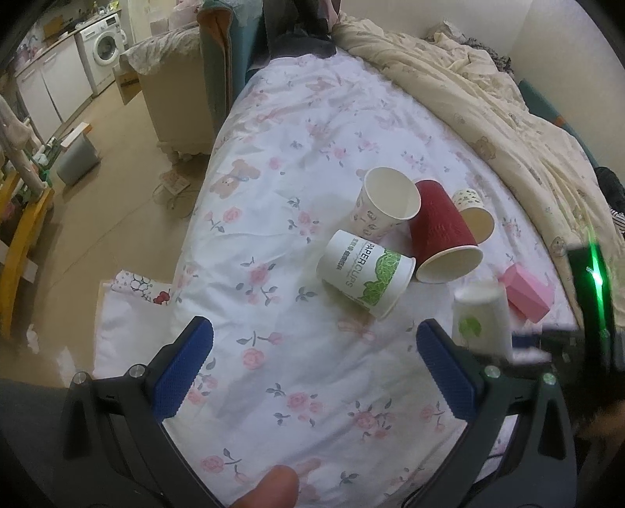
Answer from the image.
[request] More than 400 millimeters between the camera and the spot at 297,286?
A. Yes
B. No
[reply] B
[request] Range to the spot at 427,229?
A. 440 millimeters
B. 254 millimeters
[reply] B
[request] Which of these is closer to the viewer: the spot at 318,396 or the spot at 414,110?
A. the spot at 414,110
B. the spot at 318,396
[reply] B
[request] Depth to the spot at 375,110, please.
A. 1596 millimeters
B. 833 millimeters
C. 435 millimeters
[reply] C
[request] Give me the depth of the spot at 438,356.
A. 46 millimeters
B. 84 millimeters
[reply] B
